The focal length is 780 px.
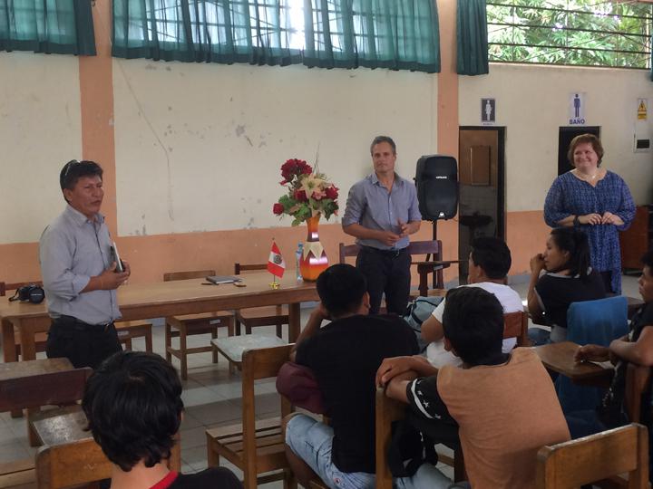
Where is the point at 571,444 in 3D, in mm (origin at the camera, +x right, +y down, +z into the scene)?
(584, 476, 1867)

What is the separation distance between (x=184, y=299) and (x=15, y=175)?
2.81 m

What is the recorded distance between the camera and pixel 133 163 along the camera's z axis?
6883mm

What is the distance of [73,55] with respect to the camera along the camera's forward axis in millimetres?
6523

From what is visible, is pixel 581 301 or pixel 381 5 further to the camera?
pixel 381 5

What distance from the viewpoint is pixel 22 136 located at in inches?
251

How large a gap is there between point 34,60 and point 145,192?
141 centimetres

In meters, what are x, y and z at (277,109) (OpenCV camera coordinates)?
(-0.47, -1.30, 7.50)

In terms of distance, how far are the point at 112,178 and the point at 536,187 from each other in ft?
16.3

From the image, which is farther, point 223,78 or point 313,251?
point 223,78

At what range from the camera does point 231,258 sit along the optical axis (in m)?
7.41

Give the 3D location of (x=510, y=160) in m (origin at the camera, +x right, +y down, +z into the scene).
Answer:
(2.11, -0.96, 9.02)

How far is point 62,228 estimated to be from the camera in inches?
129

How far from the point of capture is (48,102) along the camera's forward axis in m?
6.46

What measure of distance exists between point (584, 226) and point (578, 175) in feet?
1.17

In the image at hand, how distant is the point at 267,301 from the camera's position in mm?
4617

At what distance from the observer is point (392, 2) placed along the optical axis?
7.91 m

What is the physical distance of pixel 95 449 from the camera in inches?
75.0

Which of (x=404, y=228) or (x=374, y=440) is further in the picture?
(x=404, y=228)

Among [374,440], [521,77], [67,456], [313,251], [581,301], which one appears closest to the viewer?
[67,456]

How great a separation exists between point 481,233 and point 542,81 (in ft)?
6.26

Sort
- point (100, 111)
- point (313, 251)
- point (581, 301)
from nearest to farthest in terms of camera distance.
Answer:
1. point (581, 301)
2. point (313, 251)
3. point (100, 111)

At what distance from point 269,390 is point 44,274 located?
2.11m
